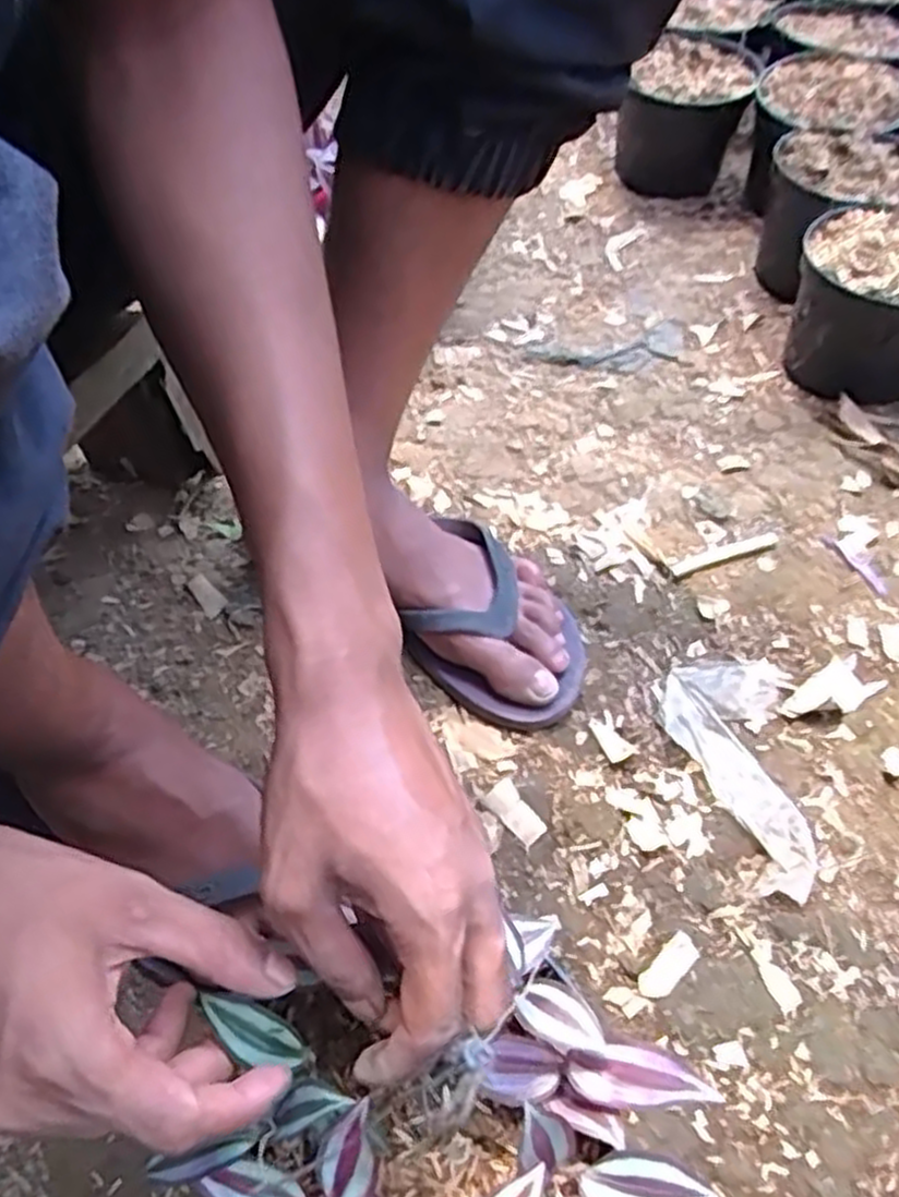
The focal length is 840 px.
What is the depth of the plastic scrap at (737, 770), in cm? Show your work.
Edges: (674, 669), (808, 898)
Real size ≈ 16.6 cm
Apparent size = √((808 - 674)² + (898 - 669)²) = 265 px
Depth = focal length · real size / apparent size = 840 · 16.6 / 265 = 52.6 cm
